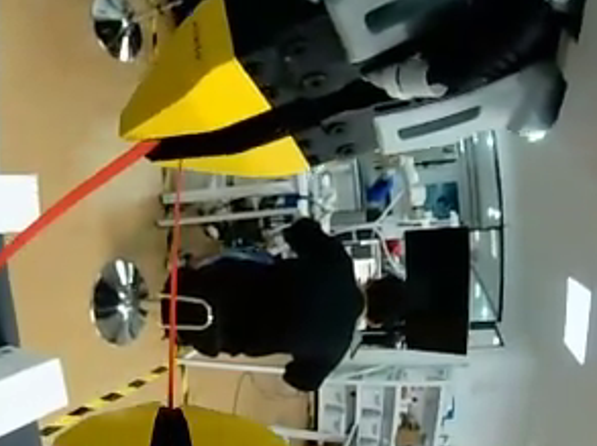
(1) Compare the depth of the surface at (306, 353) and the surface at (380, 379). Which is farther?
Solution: surface at (380, 379)
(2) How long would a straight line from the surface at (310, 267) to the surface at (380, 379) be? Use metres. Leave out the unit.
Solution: 3.34
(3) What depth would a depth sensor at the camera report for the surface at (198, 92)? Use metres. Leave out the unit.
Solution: 0.09
